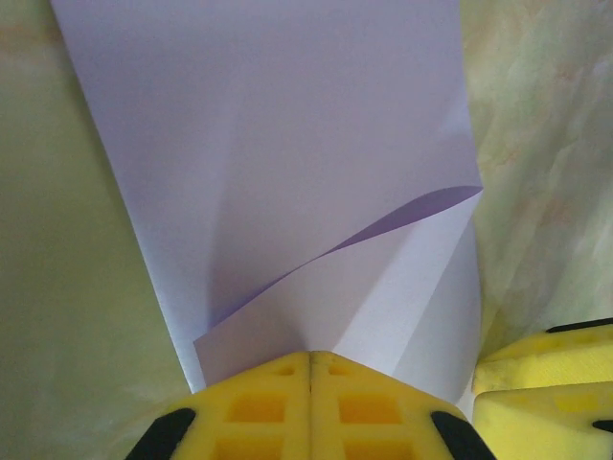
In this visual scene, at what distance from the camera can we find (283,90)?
7.8 cm

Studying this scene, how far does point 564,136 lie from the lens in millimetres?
154

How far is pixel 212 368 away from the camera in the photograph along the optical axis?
7.9 cm

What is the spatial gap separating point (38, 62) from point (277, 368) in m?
0.069

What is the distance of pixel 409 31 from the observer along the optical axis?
0.095m

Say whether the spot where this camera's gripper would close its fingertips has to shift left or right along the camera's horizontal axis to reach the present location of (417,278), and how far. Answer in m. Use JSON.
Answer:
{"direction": "right", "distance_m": 0.032}

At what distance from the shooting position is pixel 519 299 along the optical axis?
0.156 m

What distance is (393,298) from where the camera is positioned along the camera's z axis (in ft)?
0.356

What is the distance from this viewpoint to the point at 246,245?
79 millimetres

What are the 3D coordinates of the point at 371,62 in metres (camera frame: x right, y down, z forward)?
(0.015, -0.040, 0.090)

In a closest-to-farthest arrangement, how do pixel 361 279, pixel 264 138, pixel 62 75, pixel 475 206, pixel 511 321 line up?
pixel 62 75, pixel 264 138, pixel 361 279, pixel 475 206, pixel 511 321

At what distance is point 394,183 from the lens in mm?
101

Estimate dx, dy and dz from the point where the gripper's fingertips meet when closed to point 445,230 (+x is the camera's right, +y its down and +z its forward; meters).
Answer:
(0.043, -0.030, 0.023)

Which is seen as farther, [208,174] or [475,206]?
[475,206]

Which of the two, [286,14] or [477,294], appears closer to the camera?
[286,14]

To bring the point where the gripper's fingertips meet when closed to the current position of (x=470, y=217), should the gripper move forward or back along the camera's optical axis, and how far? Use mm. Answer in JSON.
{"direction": "forward", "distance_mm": 30}

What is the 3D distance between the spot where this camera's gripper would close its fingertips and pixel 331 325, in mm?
8

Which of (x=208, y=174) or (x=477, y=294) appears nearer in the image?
(x=208, y=174)

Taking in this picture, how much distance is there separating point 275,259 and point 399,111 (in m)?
0.051

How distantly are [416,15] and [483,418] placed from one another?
121mm

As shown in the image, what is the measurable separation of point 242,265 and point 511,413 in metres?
0.092

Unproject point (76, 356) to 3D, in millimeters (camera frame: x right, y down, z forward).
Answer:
(-40, 22, 65)

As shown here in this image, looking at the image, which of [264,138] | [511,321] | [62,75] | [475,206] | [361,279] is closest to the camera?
[62,75]

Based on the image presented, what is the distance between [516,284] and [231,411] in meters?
0.130

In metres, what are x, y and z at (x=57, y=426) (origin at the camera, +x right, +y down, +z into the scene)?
(-0.043, 0.034, 0.065)

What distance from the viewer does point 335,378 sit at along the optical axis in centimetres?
7.6

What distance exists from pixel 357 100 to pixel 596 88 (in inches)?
5.45
